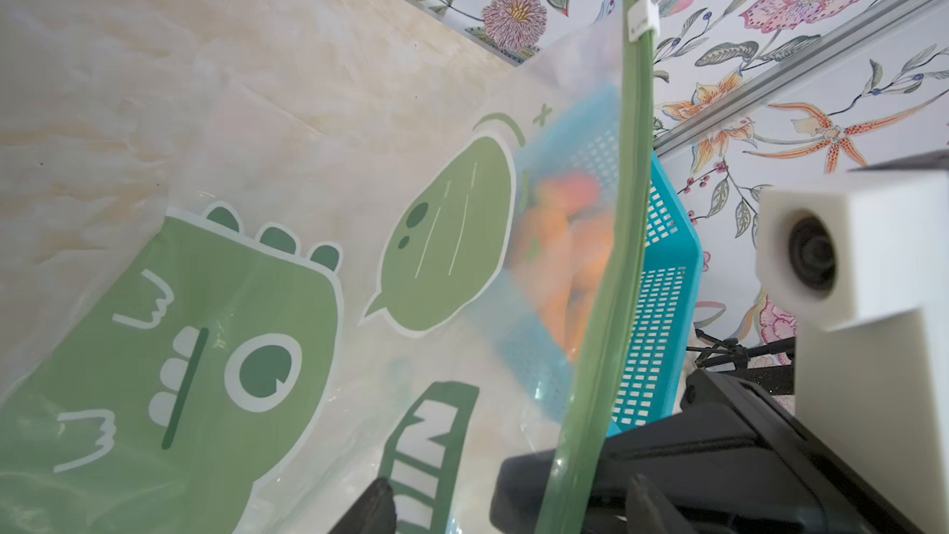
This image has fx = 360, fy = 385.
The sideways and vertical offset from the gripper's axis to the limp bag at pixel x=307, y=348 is 14.1 centimeters left and 5.5 centimeters down.
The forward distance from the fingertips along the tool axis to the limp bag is 14.4 centimeters.
